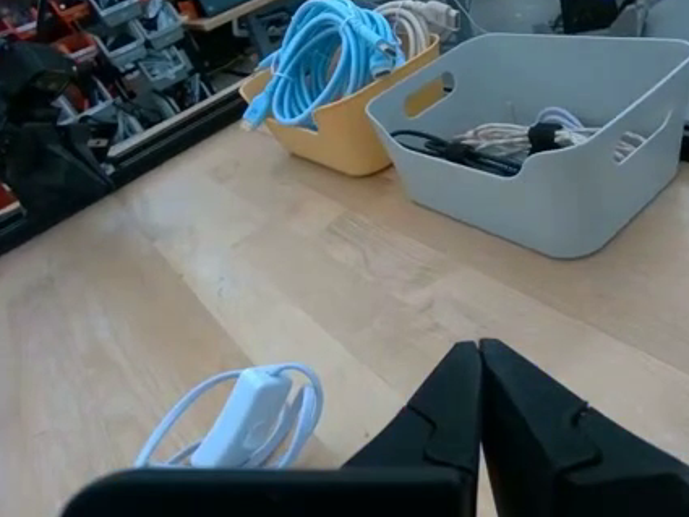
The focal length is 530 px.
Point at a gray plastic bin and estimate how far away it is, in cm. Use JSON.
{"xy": [584, 187], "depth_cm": 28.3}
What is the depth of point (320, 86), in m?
0.542
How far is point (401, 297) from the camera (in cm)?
34.3
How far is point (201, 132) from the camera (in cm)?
71.4
